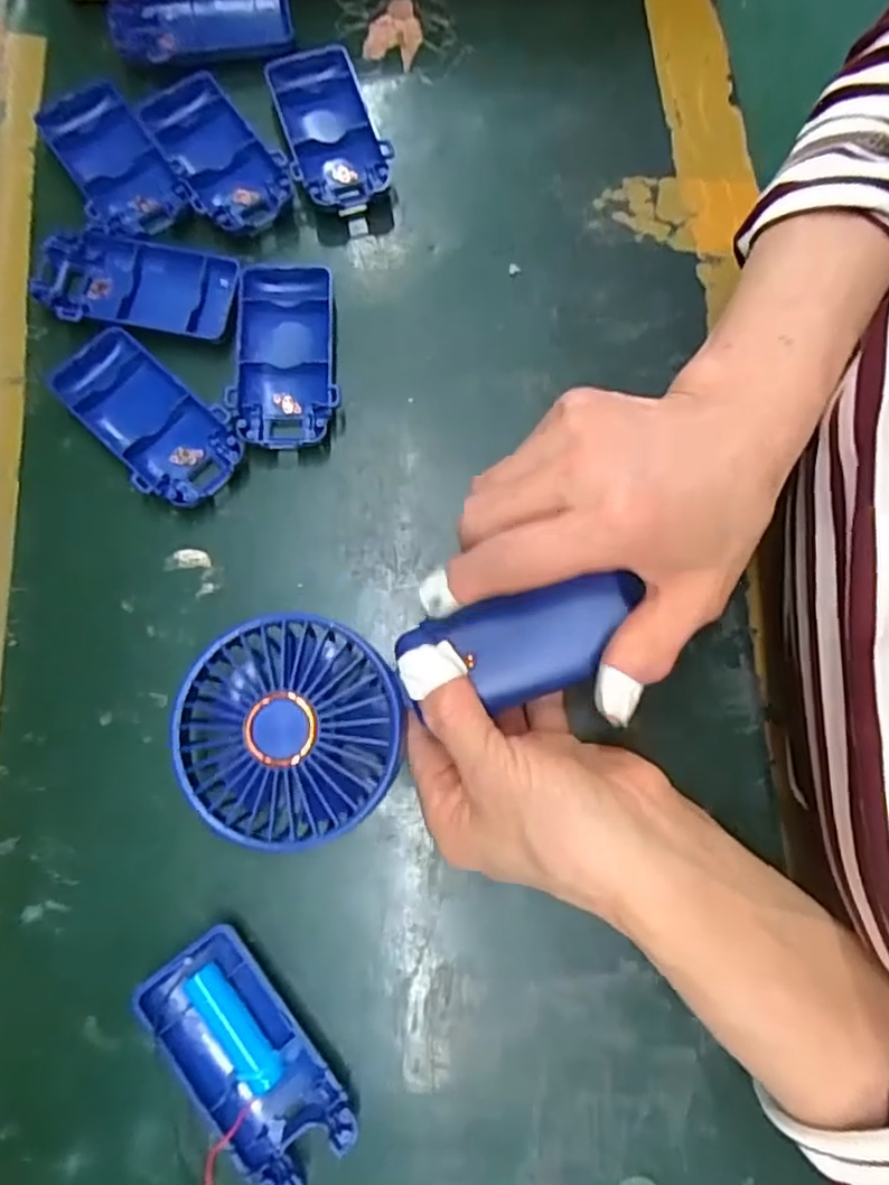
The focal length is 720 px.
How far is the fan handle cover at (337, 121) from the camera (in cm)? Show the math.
Endpoints: (312, 50), (363, 212)
Real size ≈ 8.8 cm
Size in the image = √((363 - 312)² + (212 - 50)²) = 170 px
Distance = focal length · real size / size in the image = 720 · 8.8 / 170 = 37.3 cm
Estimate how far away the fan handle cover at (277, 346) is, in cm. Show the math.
Endpoints: (286, 266), (282, 450)
Real size ≈ 8.8 cm
Size in the image = √((286 - 282)² + (450 - 266)²) = 184 px
Distance = focal length · real size / size in the image = 720 · 8.8 / 184 = 34.4 cm
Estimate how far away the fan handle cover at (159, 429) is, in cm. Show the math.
Endpoints: (80, 349), (221, 490)
Real size ≈ 9.3 cm
Size in the image = √((221 - 80)² + (490 - 349)²) = 199 px
Distance = focal length · real size / size in the image = 720 · 9.3 / 199 = 33.6 cm
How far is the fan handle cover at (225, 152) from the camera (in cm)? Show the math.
Endpoints: (177, 82), (267, 229)
Real size ≈ 8.8 cm
Size in the image = √((267 - 177)² + (229 - 82)²) = 172 px
Distance = focal length · real size / size in the image = 720 · 8.8 / 172 = 36.8 cm
